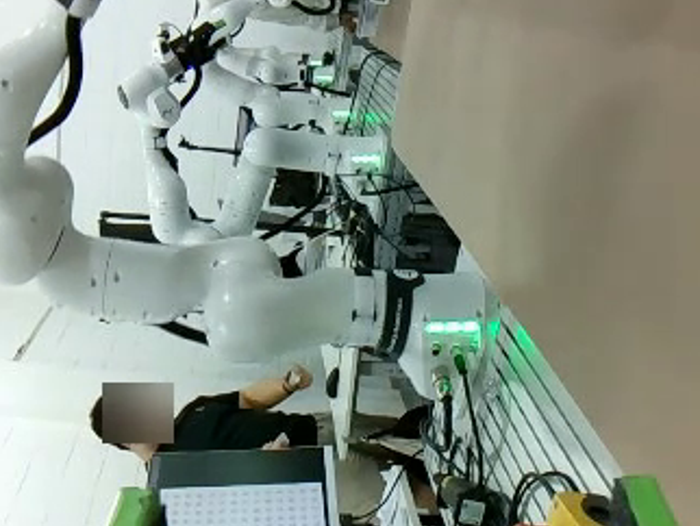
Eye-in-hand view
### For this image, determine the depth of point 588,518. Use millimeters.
Approximately 651 millimeters.

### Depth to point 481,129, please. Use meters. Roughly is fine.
About 0.76 meters.

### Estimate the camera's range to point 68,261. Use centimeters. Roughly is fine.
It's roughly 100 centimeters from the lens.

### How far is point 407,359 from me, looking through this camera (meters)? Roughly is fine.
Approximately 1.13 meters.

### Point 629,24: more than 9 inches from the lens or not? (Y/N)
Y.

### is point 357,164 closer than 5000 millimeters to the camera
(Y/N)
Y.

